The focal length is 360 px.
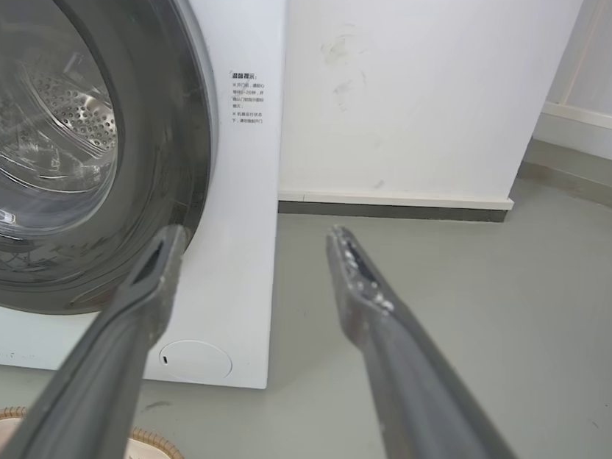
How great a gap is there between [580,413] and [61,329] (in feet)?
2.774

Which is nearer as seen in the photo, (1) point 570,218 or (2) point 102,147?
(2) point 102,147

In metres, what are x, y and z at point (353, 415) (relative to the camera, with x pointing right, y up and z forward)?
(0.074, -0.302, 0.612)

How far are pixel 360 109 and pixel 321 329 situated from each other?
1.788ft

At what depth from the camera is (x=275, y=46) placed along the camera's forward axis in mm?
317

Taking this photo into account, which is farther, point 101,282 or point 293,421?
point 293,421

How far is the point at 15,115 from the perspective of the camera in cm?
38.0

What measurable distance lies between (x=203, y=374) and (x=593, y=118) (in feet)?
4.390

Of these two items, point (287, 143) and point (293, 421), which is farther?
point (287, 143)

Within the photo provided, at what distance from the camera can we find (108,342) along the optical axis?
6.9 centimetres

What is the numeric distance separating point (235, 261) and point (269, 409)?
301 mm

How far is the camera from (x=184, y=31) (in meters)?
0.262

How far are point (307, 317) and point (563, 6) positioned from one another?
0.858m

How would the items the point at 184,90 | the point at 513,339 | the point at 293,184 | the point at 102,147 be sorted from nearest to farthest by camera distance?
the point at 184,90
the point at 102,147
the point at 513,339
the point at 293,184

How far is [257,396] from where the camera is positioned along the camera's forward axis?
62.1 centimetres

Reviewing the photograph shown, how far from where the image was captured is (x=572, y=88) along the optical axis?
3.937 feet

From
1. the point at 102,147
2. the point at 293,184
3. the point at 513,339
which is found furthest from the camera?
the point at 293,184

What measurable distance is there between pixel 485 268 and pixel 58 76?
0.961 metres

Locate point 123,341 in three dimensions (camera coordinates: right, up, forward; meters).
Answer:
(-0.038, -0.024, 0.071)

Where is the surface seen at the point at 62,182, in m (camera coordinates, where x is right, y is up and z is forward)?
(-0.310, 0.059, 0.419)

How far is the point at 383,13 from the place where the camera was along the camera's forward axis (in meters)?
0.812

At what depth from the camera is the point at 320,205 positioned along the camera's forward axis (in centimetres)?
108.3

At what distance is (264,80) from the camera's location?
0.333 m
